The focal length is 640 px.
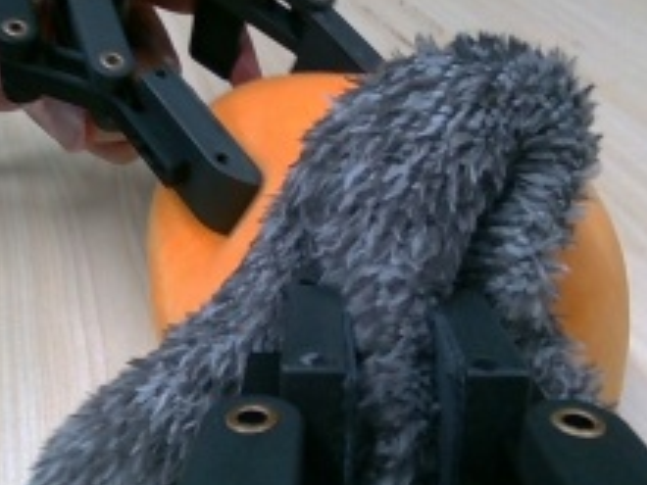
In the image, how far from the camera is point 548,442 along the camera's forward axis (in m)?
0.063

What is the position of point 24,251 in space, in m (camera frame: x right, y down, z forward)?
(-0.128, 0.004, 0.271)

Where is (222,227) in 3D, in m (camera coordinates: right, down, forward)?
(-0.023, -0.003, 0.145)

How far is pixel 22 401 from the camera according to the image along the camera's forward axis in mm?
212

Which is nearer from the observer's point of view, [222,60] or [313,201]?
[313,201]

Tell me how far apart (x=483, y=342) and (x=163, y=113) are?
10.4cm

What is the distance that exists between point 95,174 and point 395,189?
0.258 m

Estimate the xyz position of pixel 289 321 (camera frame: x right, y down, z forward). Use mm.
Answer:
(-4, 10, 78)

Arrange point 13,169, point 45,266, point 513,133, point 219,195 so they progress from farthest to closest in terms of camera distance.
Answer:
point 13,169, point 45,266, point 219,195, point 513,133

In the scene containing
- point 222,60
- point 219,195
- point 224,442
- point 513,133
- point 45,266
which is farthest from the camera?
point 45,266

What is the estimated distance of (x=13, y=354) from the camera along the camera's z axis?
0.228 meters

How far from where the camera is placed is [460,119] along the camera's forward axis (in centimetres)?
8.4

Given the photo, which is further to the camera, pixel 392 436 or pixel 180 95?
pixel 180 95

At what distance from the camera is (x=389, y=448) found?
76 millimetres

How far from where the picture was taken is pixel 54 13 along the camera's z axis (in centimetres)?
17.6

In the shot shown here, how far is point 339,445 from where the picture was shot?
7.0 cm

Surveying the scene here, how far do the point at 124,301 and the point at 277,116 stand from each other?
124 millimetres

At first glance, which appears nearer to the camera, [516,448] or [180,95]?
[516,448]

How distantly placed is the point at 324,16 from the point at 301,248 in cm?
11.6

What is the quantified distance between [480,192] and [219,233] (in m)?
0.075

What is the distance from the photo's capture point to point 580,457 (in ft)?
0.199

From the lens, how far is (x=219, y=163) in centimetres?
14.1

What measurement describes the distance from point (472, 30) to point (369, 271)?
1.139 ft
